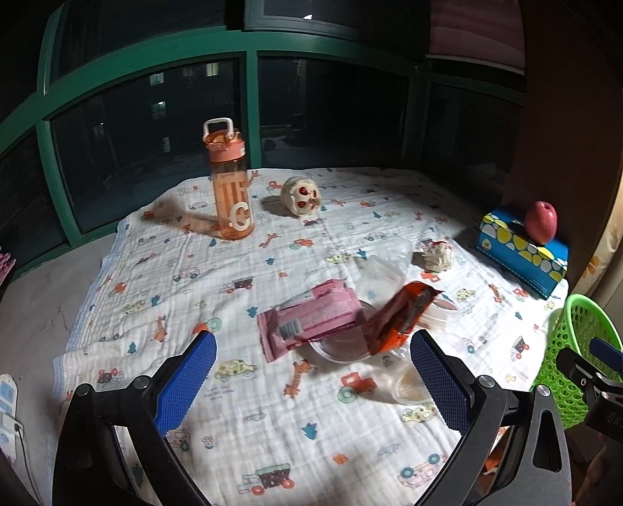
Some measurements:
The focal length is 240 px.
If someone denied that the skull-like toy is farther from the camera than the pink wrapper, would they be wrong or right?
wrong

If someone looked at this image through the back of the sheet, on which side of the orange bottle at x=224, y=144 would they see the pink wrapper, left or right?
left

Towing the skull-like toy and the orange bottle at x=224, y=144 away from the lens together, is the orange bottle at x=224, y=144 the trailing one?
yes

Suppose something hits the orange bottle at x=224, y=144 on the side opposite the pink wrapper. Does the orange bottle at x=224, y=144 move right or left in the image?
right

